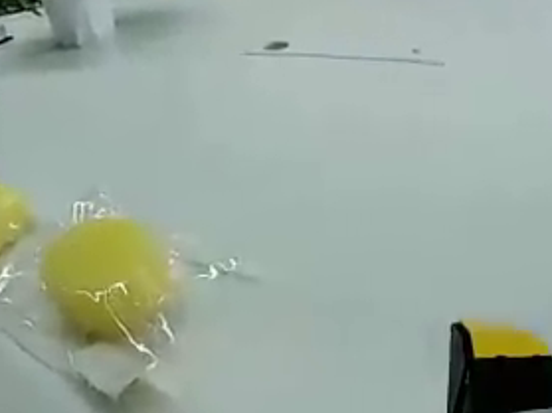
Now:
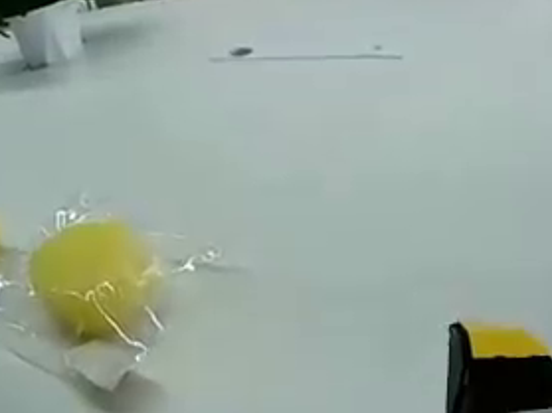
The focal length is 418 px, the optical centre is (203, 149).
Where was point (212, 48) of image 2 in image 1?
[247, 40]
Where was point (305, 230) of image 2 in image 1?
[331, 243]
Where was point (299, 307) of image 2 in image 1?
[318, 325]
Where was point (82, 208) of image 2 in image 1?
[101, 201]
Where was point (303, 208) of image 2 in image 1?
[330, 219]
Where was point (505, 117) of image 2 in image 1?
[542, 138]
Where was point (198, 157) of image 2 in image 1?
[226, 154]
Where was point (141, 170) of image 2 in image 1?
[166, 165]
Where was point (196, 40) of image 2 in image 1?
[231, 31]
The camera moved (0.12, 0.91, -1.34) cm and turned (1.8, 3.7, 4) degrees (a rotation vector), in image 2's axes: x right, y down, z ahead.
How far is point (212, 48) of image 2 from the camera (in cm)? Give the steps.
Match in image 1: (247, 40)
Lens distortion: small
Corrected for the turn = (247, 40) rotated by (-1.8, -3.7, -4) degrees = (212, 52)
Parallax in y = 52 - 48 = 4 px, too small to triangulate
Estimated depth: about 69.3 cm
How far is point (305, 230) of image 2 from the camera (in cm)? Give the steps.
Match in image 1: (331, 243)
Lens distortion: too large to triangulate
Estimated depth: about 28.5 cm
